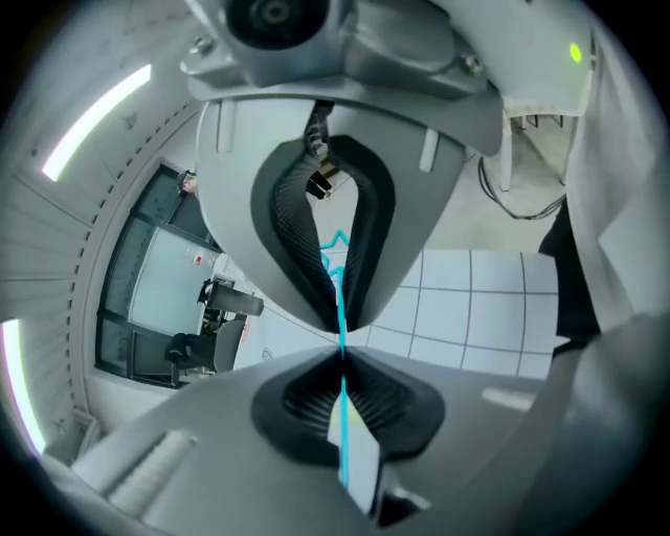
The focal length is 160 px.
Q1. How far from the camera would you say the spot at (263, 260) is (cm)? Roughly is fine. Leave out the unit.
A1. 10

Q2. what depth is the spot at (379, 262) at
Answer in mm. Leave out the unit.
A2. 105

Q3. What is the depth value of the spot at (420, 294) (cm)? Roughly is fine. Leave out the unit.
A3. 22

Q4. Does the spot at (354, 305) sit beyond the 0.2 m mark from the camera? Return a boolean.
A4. false

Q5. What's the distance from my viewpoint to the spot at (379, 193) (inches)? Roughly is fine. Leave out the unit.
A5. 4

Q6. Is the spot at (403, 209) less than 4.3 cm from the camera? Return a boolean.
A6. false

